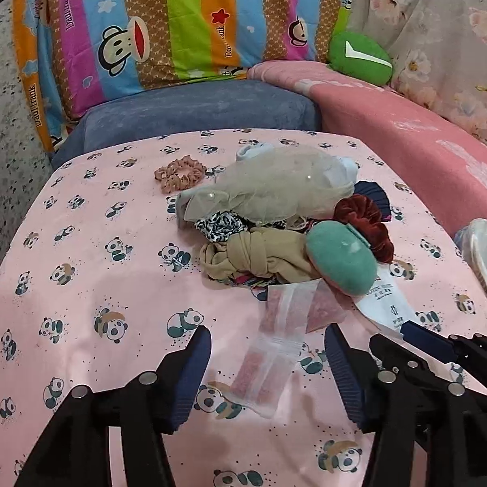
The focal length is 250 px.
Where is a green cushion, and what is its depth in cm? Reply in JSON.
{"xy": [338, 251], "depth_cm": 19.8}
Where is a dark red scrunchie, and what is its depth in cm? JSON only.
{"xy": [359, 211], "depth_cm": 23.4}
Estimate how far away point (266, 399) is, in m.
0.166
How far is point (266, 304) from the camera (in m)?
0.217
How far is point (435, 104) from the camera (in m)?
0.827
